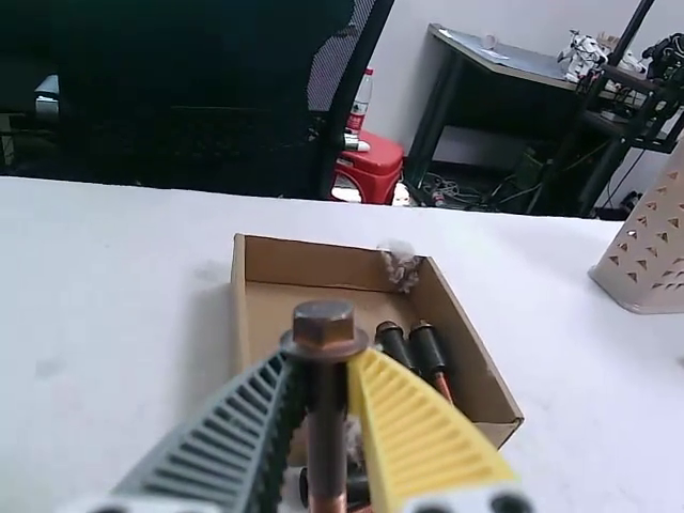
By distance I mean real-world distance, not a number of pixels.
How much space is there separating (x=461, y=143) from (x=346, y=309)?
233.7 cm

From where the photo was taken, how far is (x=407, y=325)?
37.4 centimetres

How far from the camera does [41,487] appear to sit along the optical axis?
0.21m

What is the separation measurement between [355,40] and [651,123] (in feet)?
4.63

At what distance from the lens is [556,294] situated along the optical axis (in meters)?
0.56

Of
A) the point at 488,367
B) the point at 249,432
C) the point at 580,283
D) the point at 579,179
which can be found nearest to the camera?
the point at 249,432

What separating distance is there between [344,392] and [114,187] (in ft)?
1.27

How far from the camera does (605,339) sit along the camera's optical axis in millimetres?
507

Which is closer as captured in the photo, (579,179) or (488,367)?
(488,367)

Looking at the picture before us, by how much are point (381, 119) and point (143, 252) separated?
1951 millimetres

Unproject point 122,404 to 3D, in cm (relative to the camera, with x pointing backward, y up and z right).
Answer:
(-25.8, -7.9, -11.8)

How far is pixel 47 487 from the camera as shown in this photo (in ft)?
0.70

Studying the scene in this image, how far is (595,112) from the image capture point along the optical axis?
71.44 inches

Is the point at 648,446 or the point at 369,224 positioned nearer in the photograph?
the point at 648,446

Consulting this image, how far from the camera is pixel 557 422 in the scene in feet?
1.21

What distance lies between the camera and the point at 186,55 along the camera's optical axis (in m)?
0.65

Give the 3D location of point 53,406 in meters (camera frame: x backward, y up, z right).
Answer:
(-0.244, -0.076, -0.146)

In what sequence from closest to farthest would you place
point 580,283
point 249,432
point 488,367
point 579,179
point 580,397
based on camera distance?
1. point 249,432
2. point 488,367
3. point 580,397
4. point 580,283
5. point 579,179

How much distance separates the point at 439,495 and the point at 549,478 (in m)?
0.29

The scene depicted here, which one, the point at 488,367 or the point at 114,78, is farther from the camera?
the point at 114,78

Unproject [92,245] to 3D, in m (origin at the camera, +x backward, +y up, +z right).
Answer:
(-0.356, 0.008, -0.184)

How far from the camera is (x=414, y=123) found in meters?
2.23

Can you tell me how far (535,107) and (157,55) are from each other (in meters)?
1.93
